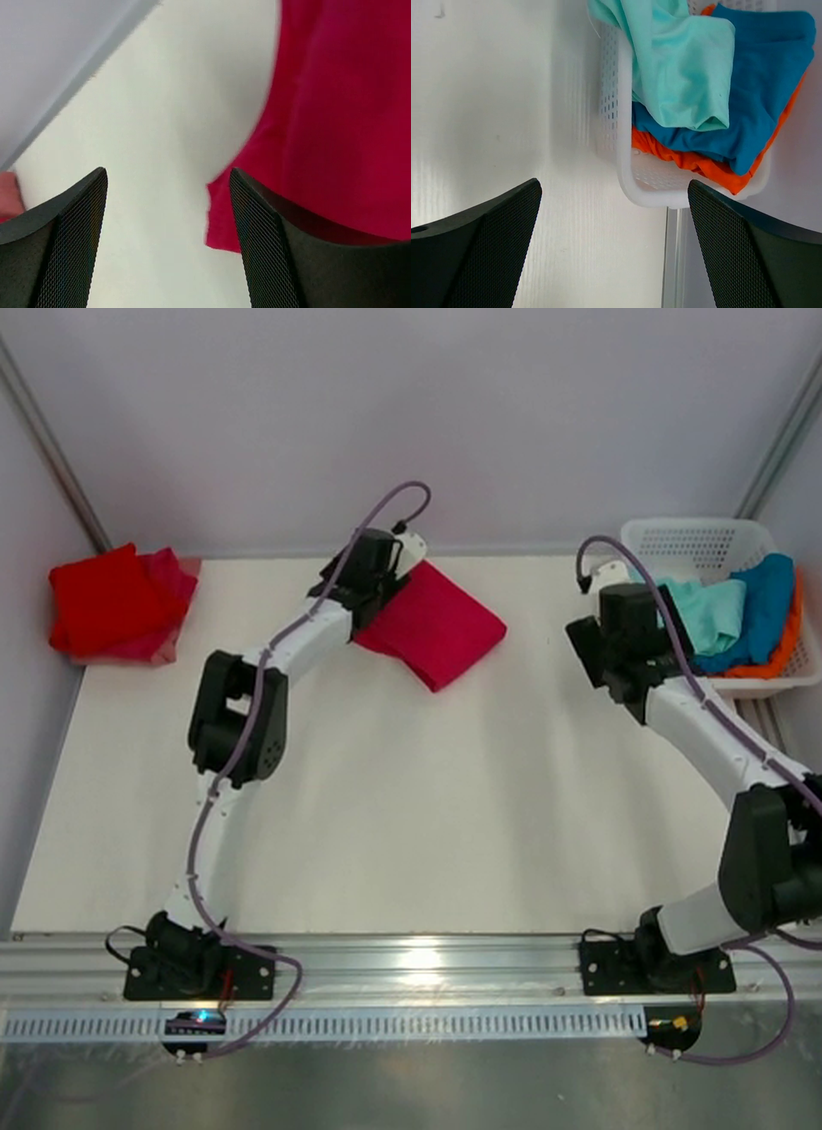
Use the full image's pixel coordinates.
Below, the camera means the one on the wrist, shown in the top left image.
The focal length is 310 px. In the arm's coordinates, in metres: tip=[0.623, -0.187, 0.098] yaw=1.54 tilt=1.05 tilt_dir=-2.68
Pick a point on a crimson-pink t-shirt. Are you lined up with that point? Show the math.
Crimson-pink t-shirt: pixel (346, 91)
Spot straight below the gripper: (238, 166)
Gap right in the image ~ 0.068 m
Gap up in the image ~ 0.042 m
Image right, in the arm's axes = (cos(yaw), sin(yaw)) = (cos(1.54), sin(1.54)) = (0.031, 1.000)
Image up, in the arm's axes = (-sin(yaw), cos(yaw)) = (-1.000, 0.031)
Move = gap right * image right + gap up * image up = 0.068 * (0.031, 1.000) + 0.042 * (-1.000, 0.031) = (-0.040, 0.069) m
New position = tip + move = (0.623, -0.187) + (-0.040, 0.069) = (0.583, -0.118) m
Length of the move = sqrt((-0.040)**2 + 0.069**2) = 0.080 m
Lined up (within 0.02 m)? 0.080 >= 0.02, so no
